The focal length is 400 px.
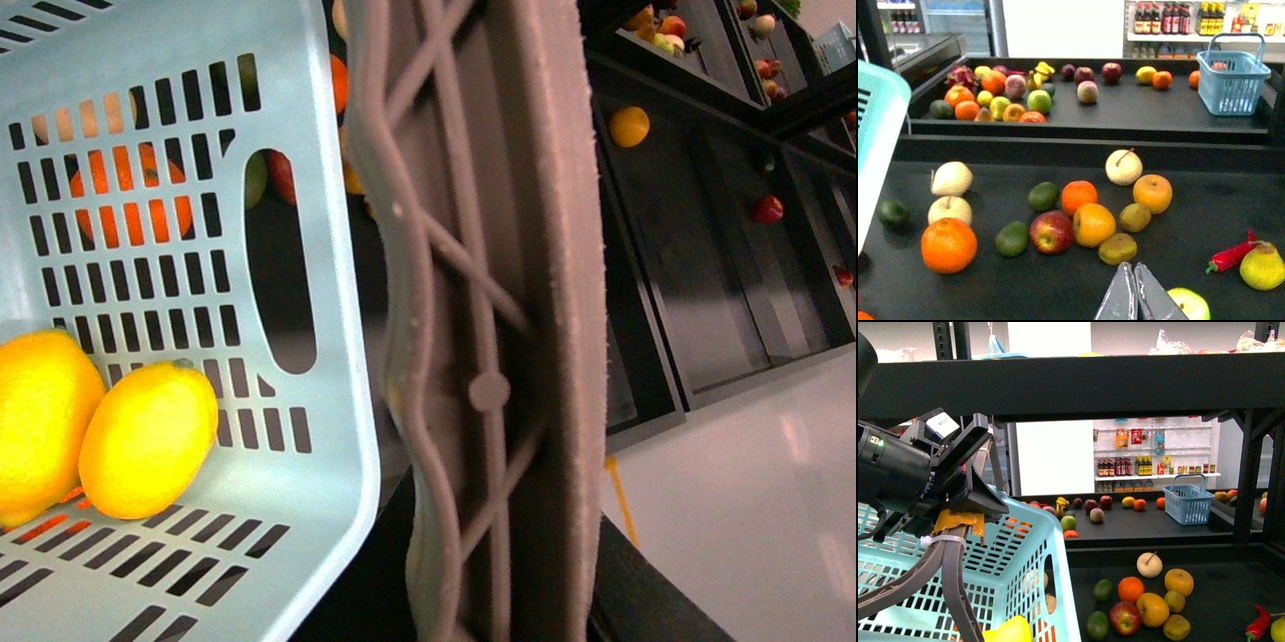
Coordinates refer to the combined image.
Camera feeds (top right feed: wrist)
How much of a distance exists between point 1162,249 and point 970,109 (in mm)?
811

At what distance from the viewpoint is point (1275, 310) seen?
60.2 cm

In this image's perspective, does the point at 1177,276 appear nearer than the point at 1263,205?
Yes

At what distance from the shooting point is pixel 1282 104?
3.094 ft

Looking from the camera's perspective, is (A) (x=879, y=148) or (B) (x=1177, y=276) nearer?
(A) (x=879, y=148)

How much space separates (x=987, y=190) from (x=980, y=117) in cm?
33.4

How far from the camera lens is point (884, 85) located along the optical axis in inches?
20.91

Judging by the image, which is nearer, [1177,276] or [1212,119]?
[1177,276]

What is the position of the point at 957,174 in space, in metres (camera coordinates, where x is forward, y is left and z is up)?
(0.904, 0.256, -0.033)

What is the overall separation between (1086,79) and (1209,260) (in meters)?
1.063

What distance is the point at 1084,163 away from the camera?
1.035 meters

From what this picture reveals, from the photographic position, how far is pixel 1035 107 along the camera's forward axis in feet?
4.555

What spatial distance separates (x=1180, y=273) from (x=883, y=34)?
0.900 metres

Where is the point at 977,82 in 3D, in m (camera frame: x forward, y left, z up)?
(1.589, 0.366, 0.300)

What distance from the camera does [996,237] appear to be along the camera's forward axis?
739mm

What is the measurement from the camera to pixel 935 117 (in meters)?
1.335

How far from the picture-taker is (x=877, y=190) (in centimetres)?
42.5
